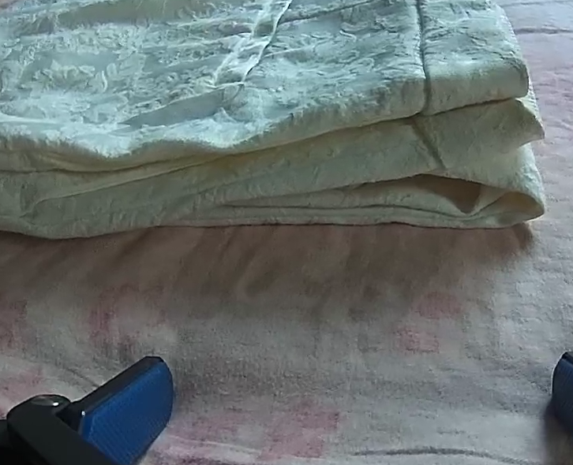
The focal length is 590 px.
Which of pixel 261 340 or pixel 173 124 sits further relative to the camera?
pixel 173 124

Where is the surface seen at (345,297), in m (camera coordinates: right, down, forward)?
(0.016, 0.018, 0.163)

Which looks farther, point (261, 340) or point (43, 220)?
point (43, 220)

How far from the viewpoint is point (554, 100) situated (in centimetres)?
24.4

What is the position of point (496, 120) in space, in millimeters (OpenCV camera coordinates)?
(62, -34, 167)

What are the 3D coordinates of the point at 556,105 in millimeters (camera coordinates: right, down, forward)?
(119, -58, 240)

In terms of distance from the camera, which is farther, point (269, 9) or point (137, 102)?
point (269, 9)

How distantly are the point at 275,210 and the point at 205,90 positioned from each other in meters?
0.058

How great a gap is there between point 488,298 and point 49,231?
5.41 inches

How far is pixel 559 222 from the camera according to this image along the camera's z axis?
0.178 metres

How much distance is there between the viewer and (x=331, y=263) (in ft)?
0.572

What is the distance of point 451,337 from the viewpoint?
0.148 m

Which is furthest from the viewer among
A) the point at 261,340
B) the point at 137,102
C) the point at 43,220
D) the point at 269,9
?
the point at 269,9

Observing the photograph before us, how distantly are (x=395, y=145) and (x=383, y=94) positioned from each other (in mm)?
16

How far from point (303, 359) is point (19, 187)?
0.110m

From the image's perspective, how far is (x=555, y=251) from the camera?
0.552 feet

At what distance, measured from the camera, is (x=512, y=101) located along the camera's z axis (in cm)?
16.7

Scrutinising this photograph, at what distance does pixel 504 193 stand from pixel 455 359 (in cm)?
6.3

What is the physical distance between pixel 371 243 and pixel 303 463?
7.7 cm

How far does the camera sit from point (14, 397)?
0.473 feet

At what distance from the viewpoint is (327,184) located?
0.573ft

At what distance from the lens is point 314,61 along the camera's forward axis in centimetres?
21.9

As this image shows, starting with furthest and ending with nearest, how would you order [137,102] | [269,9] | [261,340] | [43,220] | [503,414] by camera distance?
[269,9]
[137,102]
[43,220]
[261,340]
[503,414]
